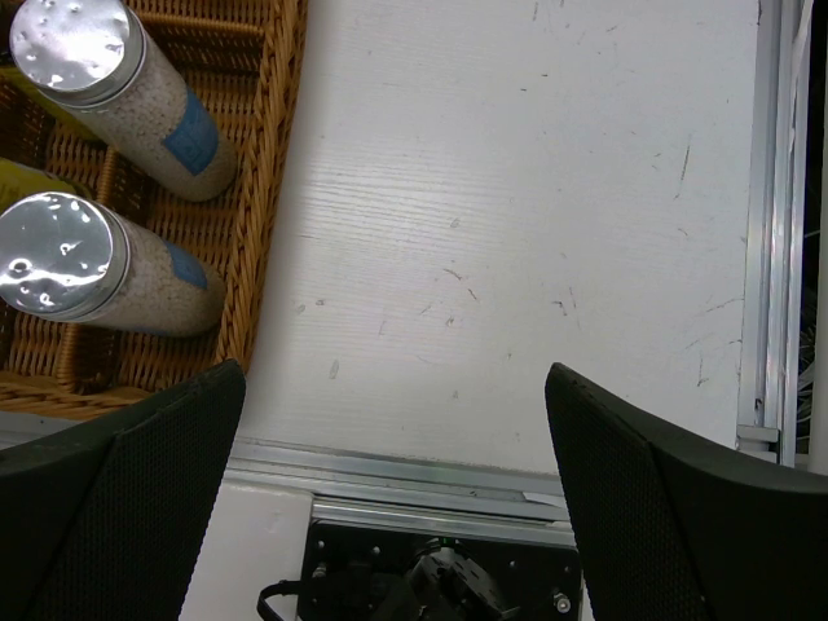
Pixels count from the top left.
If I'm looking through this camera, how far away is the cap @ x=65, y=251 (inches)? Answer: About 8.6 in from the camera.
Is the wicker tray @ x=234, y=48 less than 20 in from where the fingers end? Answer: Yes
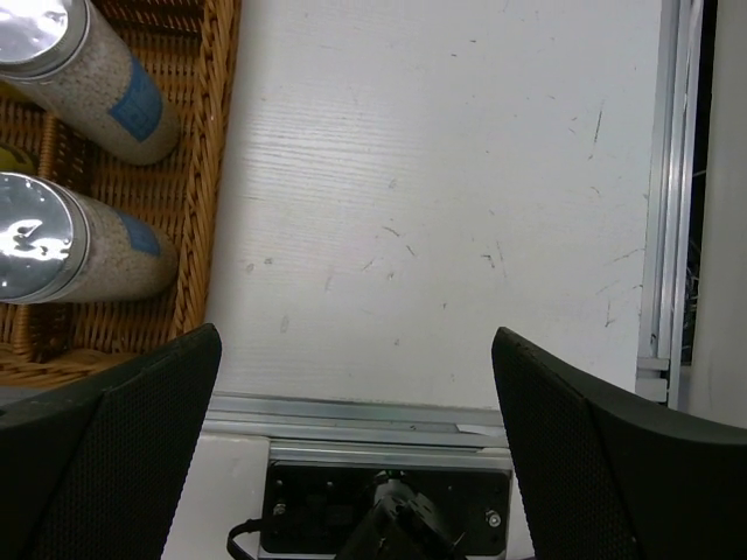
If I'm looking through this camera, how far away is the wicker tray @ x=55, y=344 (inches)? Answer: About 12.6 in from the camera.
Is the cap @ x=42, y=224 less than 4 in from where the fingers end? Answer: No
